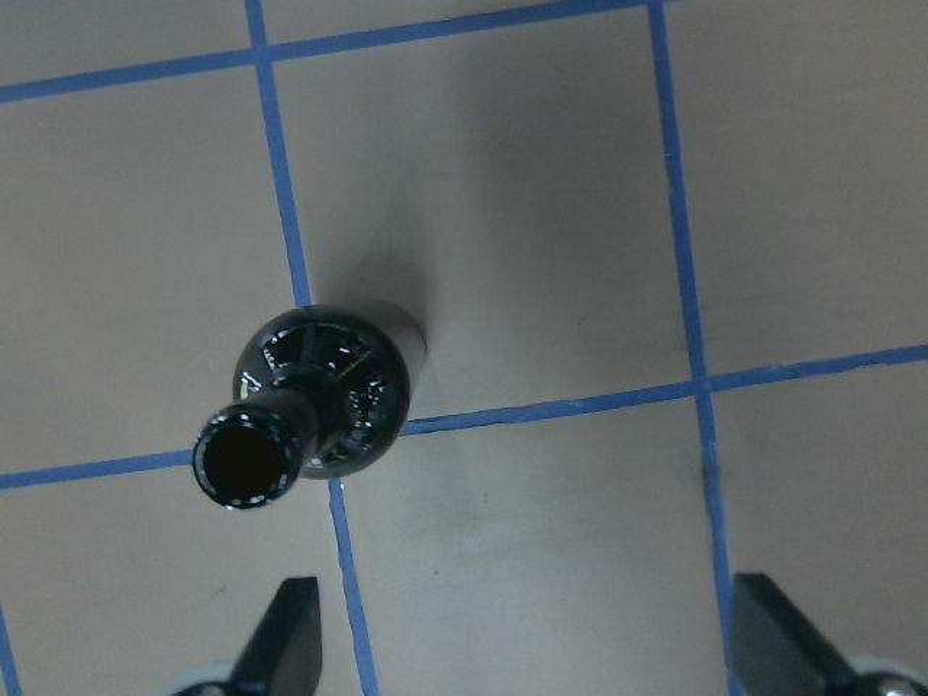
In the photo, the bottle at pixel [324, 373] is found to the left of the gripper.
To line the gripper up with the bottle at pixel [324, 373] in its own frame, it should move 0.065 m left and 0.040 m up.
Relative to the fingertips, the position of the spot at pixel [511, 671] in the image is lower.
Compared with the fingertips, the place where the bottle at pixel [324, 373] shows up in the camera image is higher.
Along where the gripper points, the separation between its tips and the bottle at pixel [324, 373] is 0.089 m.
